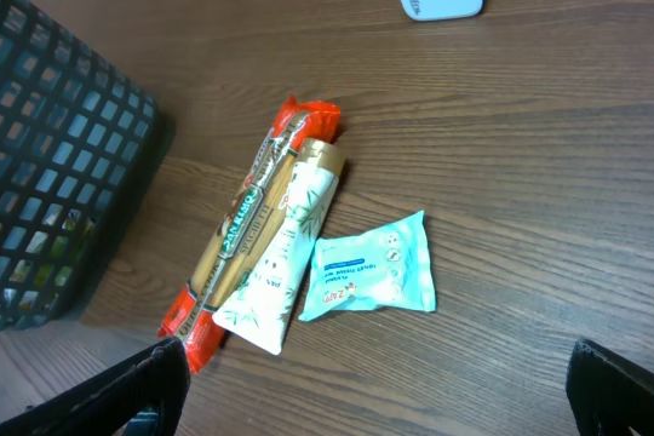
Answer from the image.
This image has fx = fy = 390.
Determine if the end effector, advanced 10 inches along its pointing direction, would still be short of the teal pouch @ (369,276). No.
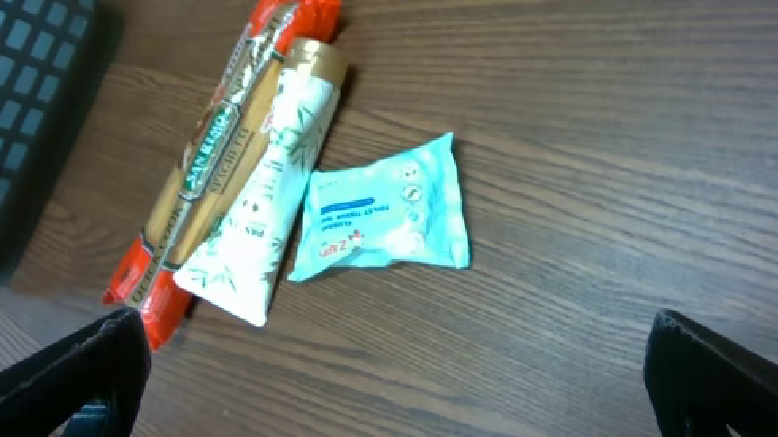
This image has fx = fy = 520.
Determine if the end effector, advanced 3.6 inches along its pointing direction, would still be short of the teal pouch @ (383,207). Yes.
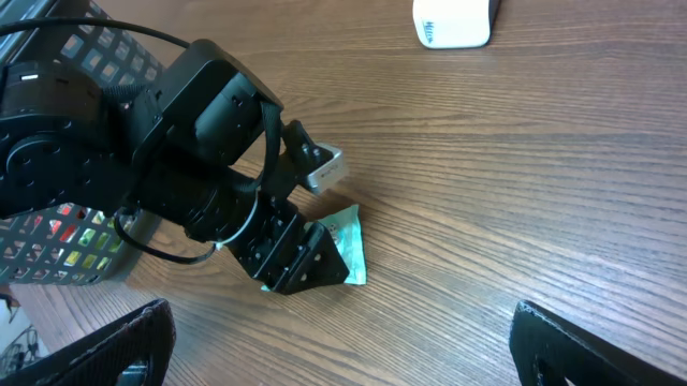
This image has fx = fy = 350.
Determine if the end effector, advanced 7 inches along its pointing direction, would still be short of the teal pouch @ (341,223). Yes.
